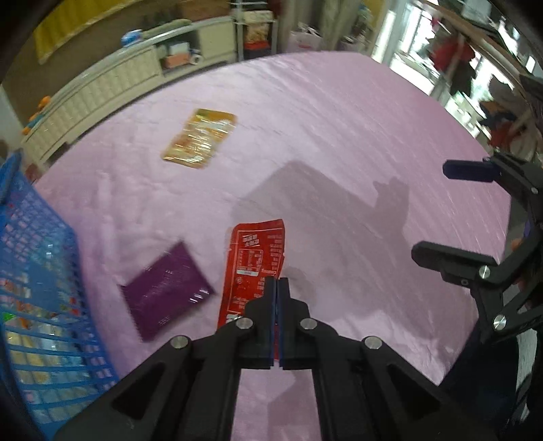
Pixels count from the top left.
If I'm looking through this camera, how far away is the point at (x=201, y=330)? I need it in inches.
Depth: 5.7 in.

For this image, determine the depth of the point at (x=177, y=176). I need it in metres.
It's 0.205 m away.

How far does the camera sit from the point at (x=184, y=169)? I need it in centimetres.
20.9 cm, roughly.

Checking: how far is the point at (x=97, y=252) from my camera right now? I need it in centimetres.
Looks like 16.3 cm.

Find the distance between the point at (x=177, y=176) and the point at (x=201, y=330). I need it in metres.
I'd say 0.159 m.

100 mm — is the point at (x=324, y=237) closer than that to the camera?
no

